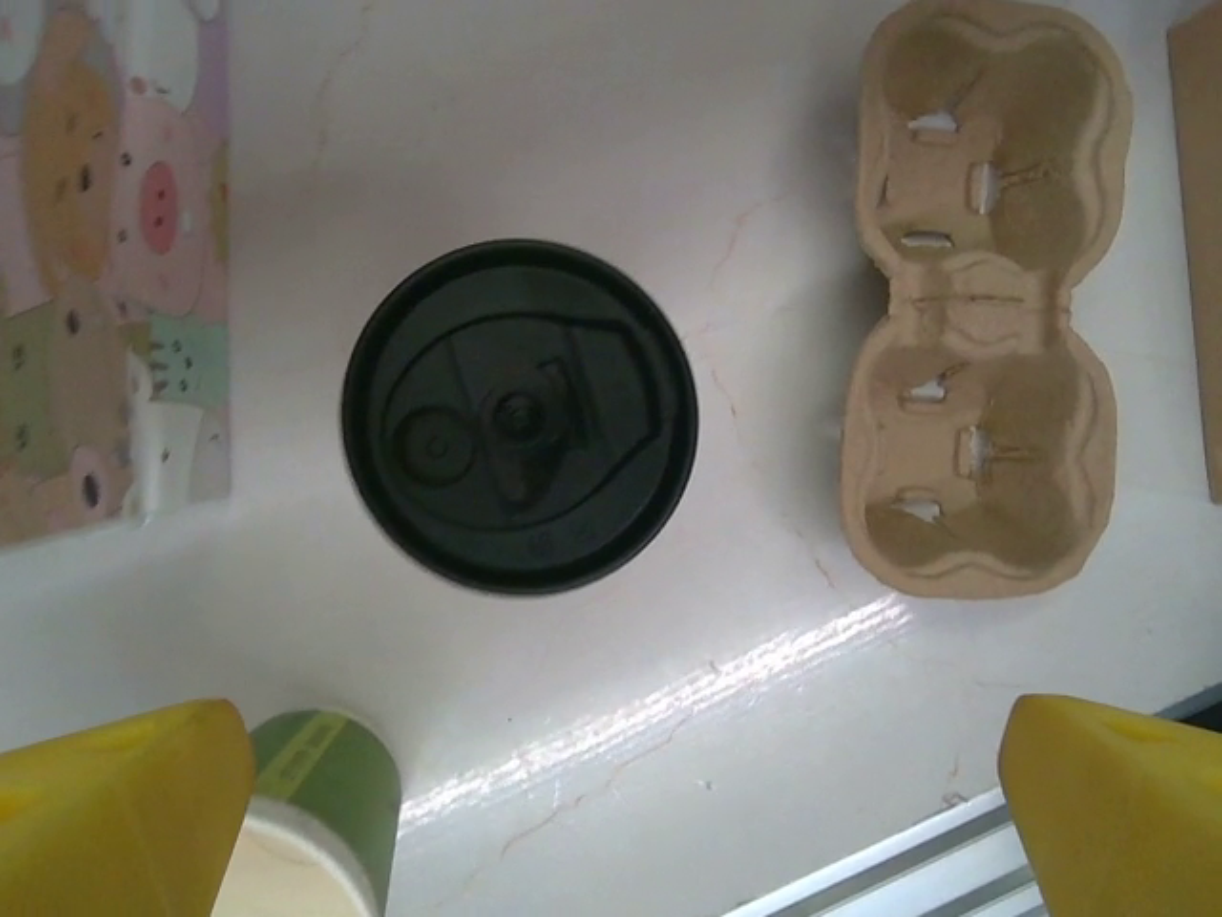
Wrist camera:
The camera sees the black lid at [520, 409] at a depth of 6.8 inches.
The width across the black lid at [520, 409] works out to 3.3 inches.
